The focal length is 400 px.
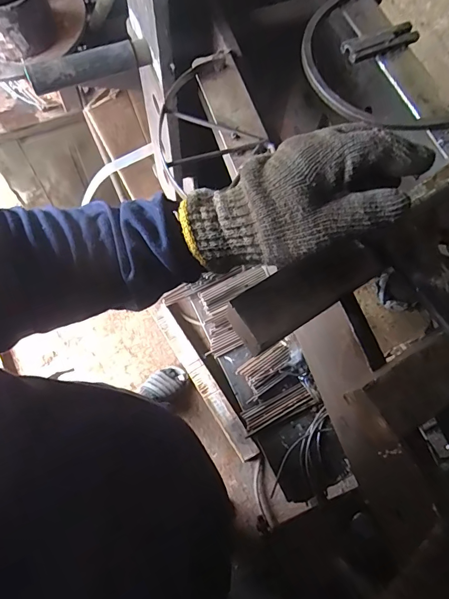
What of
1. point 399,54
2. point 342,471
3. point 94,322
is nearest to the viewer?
point 399,54

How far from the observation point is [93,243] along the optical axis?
0.978ft

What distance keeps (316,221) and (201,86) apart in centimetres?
29.9

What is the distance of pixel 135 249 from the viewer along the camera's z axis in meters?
0.295

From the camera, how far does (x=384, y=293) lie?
1446mm

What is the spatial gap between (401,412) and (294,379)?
61.6cm

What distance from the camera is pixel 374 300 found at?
1.421 m

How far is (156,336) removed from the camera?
136.1 centimetres

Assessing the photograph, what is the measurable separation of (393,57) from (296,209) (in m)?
0.365

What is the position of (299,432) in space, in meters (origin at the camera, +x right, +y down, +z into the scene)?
(0.168, 0.297, 0.901)

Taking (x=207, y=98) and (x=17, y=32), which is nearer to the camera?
(x=207, y=98)

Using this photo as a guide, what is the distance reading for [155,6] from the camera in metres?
0.426

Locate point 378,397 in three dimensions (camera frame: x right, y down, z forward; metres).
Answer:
(0.124, 0.079, 0.323)

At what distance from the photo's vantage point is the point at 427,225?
35.9cm

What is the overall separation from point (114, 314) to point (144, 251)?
1140 millimetres

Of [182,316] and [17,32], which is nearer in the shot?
[17,32]

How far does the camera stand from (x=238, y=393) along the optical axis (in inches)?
36.44

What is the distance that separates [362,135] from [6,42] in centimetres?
58.6

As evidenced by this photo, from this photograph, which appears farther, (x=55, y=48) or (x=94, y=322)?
(x=94, y=322)

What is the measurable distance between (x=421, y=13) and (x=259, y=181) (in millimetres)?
2192

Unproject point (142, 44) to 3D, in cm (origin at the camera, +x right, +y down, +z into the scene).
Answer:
(-10.7, -33.1, 52.2)

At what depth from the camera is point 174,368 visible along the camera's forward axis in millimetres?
1311

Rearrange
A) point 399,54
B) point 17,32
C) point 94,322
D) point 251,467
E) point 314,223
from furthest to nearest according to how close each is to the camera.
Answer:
point 94,322 > point 251,467 > point 17,32 > point 399,54 > point 314,223
